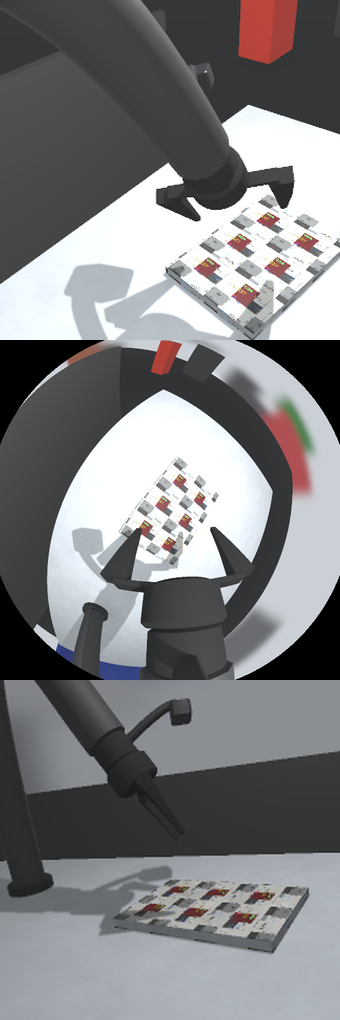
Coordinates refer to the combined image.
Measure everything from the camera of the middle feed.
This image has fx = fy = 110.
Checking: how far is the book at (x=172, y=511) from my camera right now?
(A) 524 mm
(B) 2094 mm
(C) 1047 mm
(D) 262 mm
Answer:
D
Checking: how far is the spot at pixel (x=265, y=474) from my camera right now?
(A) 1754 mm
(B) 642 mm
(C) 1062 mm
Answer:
A
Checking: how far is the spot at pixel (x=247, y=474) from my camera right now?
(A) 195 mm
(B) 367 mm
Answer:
B
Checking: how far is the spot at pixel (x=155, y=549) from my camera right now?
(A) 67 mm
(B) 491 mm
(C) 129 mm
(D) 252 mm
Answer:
D
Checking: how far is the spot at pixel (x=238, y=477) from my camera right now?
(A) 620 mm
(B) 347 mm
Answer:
B
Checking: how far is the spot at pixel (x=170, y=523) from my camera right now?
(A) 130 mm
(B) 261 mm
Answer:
B
